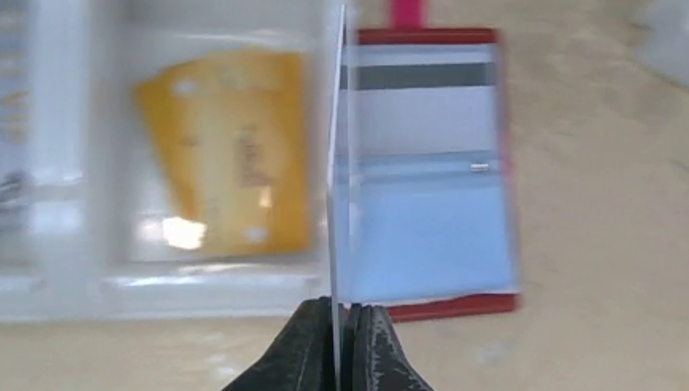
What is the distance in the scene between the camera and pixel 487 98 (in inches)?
14.86

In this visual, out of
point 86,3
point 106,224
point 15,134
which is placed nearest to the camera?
point 86,3

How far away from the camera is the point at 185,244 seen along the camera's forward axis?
1.162 ft

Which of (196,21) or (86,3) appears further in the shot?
(196,21)

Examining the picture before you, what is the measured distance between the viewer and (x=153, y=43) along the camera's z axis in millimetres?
359

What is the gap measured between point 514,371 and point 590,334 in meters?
0.050

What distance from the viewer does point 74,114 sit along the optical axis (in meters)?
0.284

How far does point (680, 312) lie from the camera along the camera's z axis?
15.53 inches

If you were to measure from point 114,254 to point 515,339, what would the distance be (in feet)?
0.715

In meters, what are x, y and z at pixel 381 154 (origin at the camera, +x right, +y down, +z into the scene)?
(0.021, -0.022, 0.370)

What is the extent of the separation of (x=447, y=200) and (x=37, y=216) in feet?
0.657

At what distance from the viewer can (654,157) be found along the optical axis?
39.7 cm

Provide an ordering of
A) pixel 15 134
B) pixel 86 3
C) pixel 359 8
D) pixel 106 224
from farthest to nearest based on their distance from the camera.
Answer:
pixel 359 8 > pixel 15 134 > pixel 106 224 > pixel 86 3

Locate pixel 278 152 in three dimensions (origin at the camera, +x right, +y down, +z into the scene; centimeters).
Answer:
(-3.4, -2.2, 36.1)

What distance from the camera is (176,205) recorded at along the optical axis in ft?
1.163

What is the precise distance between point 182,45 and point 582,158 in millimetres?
231

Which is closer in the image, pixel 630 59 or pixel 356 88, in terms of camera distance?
pixel 356 88

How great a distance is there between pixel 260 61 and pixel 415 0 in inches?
3.62

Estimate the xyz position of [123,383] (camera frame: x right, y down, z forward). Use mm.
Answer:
(-113, 96, 357)

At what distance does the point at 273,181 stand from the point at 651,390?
9.80 inches

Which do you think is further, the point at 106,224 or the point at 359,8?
the point at 359,8

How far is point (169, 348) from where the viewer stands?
360mm

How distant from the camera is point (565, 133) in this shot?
15.43 inches
